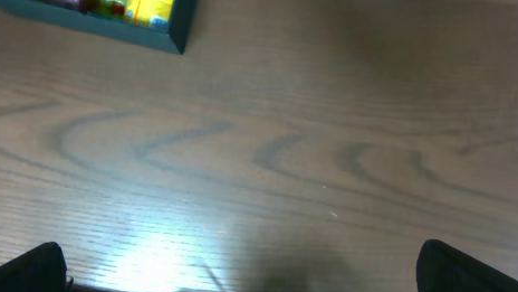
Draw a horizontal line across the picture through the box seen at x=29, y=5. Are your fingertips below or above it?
The fingertips appear below the box seen at x=29, y=5 in the picture.
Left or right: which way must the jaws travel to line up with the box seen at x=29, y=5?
From what I can see, left.
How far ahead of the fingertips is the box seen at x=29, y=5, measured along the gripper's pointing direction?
12.0 in more.
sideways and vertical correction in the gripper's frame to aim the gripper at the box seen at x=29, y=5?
Shift 8.1 in left and 1.7 in up.
